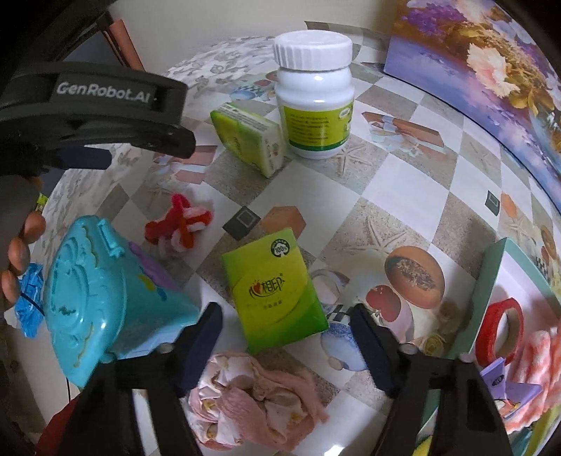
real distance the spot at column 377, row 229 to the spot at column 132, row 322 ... 15.6 cm.
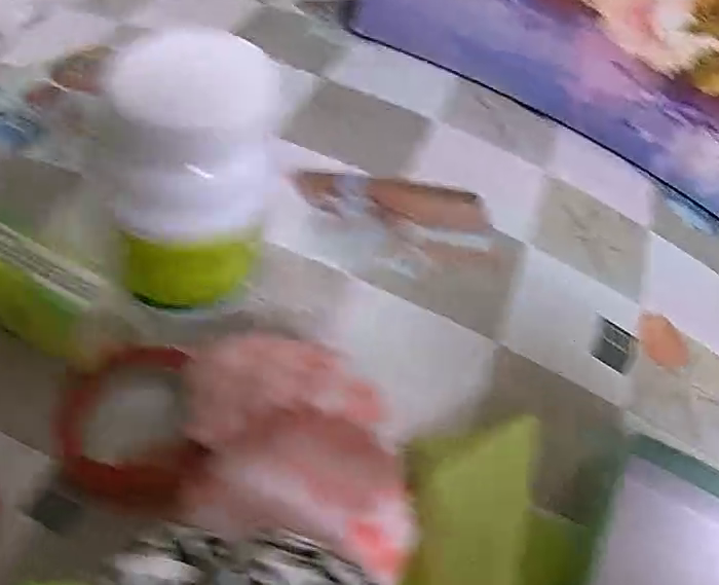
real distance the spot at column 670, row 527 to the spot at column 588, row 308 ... 10.7 cm.
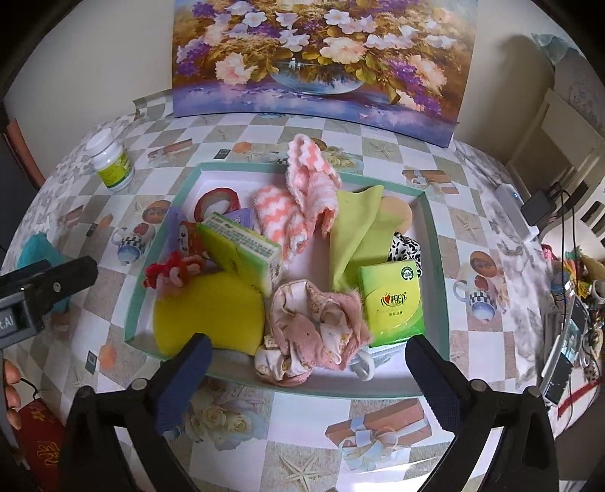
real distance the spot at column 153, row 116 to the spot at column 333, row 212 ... 55.6 cm.
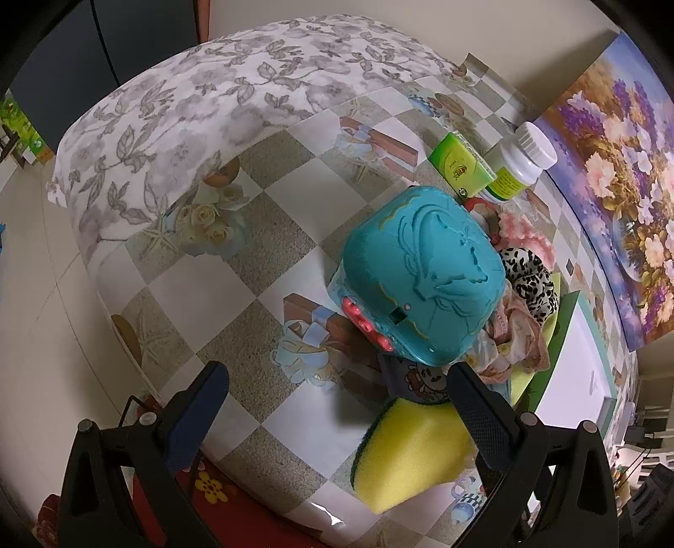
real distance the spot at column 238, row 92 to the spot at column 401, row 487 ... 38.1 cm.
